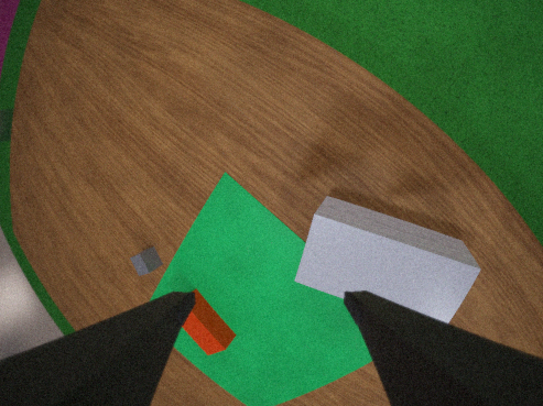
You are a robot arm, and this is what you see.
Operator: need distance the block located at [207, 327] to point [65, 178]
Robot: about 36.3 centimetres
Operator: From where this photo was taken, how far away is the block located at [207, 327]?
Robot: about 29.1 centimetres
Operator: camera to point [65, 178] distance pls
Robot: about 38.2 centimetres
Operator: Can you measure point [181, 0] to point [270, 390]?
Robot: about 51.4 centimetres
Operator: Tell me how far into the scene point [34, 133] sits, measured from the camera.
Robot: about 40.8 centimetres
